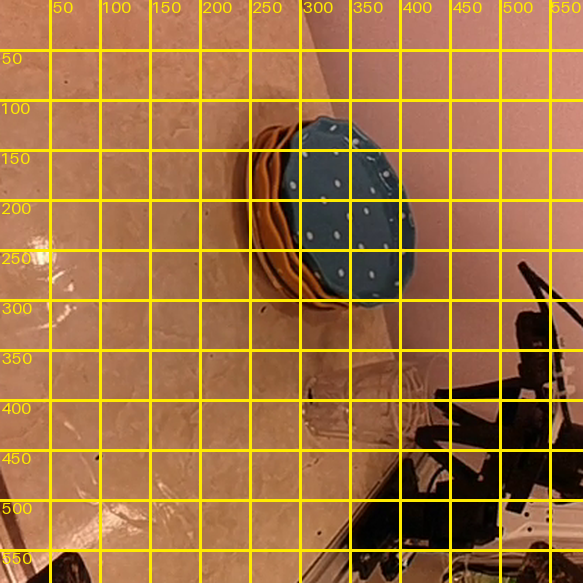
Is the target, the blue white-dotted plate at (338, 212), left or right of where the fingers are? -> right
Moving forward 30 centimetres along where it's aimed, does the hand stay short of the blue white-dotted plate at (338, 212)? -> yes
